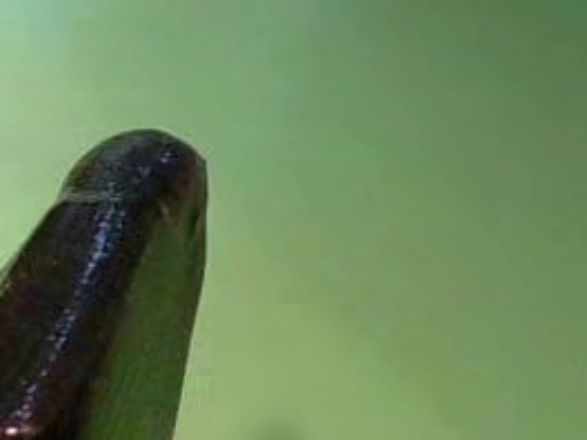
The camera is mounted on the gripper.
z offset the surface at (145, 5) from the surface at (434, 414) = 9.5 centimeters
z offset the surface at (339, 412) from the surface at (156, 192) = 17.1 centimeters
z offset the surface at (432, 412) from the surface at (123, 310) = 19.3 centimeters
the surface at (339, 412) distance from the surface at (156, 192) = 18.1 centimeters
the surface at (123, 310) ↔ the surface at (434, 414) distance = 20.5 centimeters
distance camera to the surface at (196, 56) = 34.5 centimeters
